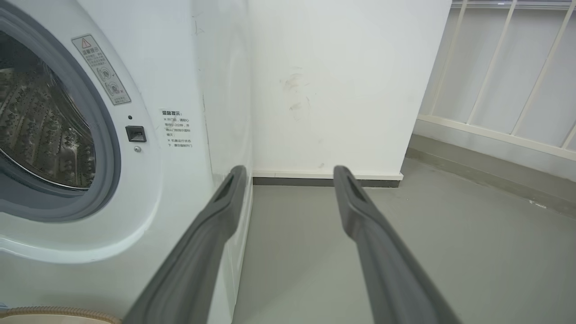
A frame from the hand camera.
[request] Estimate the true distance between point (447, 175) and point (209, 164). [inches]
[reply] About 51.5in.
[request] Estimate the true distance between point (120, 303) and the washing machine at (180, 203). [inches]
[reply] About 13.3in.
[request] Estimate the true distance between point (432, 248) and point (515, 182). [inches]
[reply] About 28.7in.
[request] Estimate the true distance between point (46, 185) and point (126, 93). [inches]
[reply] About 14.0in.
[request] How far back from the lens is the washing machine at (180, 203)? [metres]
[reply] About 0.329m.
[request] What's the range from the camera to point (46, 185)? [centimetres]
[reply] About 42.8cm.
